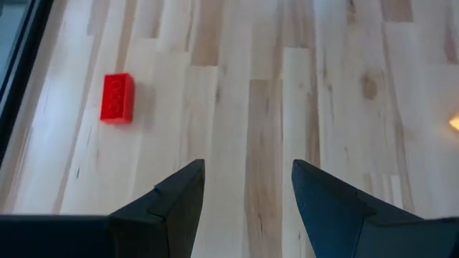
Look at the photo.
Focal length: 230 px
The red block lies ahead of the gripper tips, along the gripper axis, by 20.6 centimetres.
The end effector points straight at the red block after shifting 15.7 centimetres to the left and 1.3 centimetres up.
